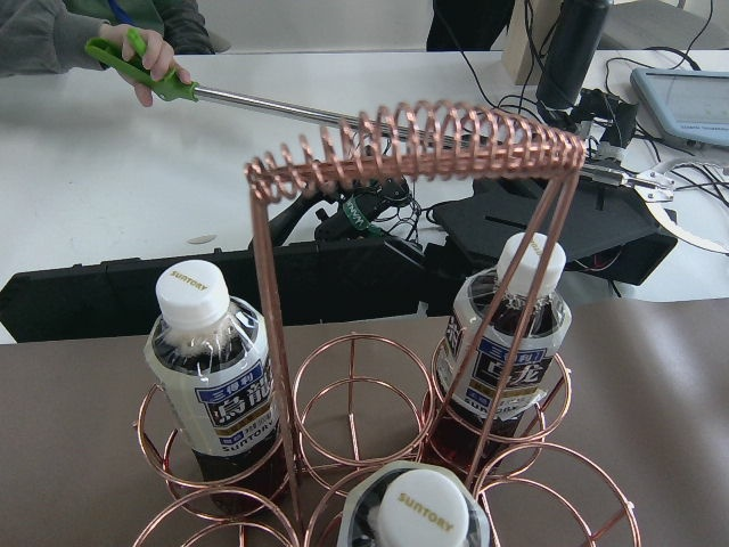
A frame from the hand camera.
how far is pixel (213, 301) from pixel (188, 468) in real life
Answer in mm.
208 mm.
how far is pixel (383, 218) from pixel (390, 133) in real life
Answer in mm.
443 mm.
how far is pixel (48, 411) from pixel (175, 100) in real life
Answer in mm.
578 mm.
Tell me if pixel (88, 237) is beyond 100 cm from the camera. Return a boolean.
False
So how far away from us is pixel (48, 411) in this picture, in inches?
17 in.
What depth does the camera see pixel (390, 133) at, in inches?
9 in.
